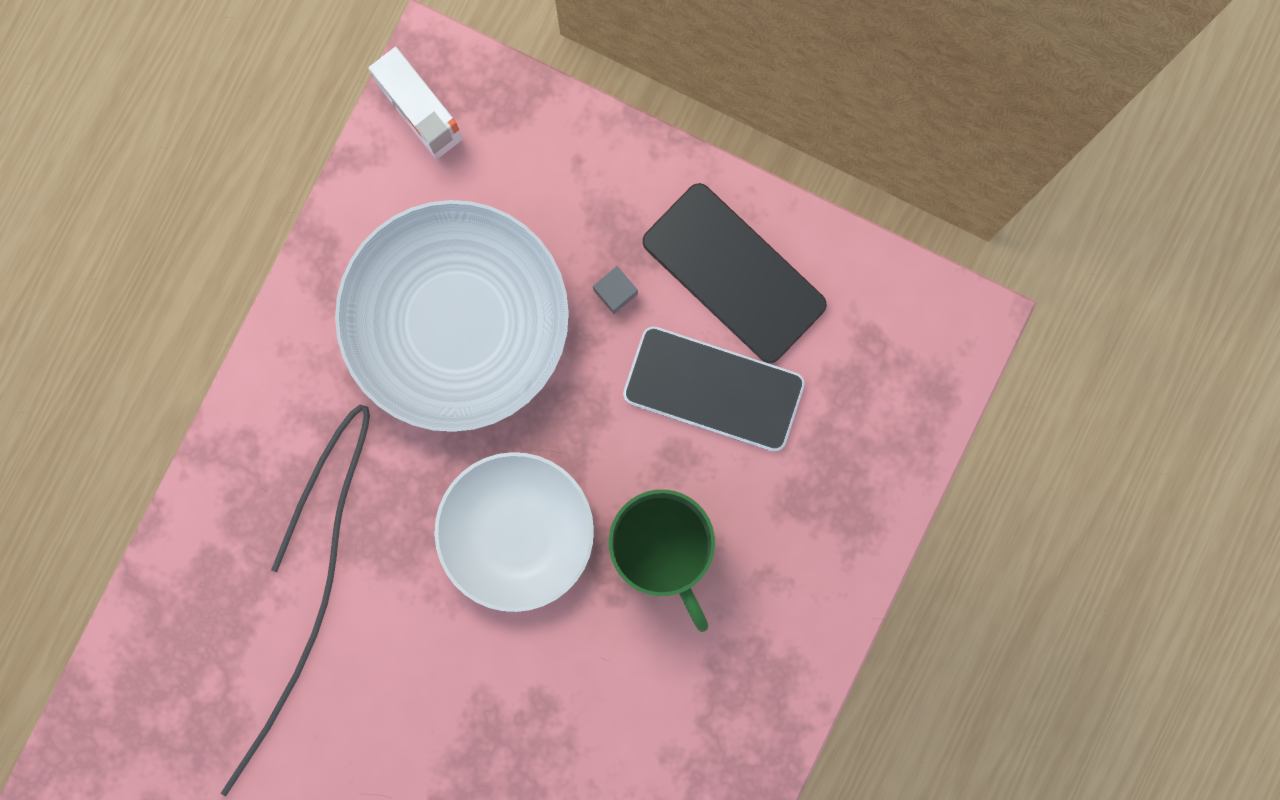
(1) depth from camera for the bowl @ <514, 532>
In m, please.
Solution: Approximately 1.66 metres
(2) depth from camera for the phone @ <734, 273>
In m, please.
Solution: Approximately 1.67 metres
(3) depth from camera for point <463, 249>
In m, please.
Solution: Approximately 1.67 metres
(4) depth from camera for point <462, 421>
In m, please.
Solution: Approximately 1.64 metres
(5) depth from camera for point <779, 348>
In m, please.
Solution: Approximately 1.67 metres
